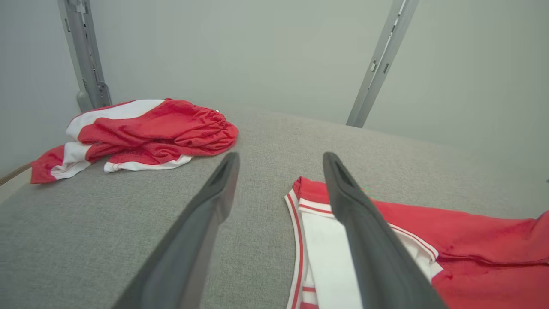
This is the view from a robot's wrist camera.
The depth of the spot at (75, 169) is 10 in.
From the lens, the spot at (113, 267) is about 7 in away.
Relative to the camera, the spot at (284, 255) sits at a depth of 9 in.
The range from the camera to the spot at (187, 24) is 27 in.
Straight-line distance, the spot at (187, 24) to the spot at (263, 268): 30 in.
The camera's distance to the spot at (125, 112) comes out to 12 in.
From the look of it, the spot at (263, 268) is 8 in from the camera.
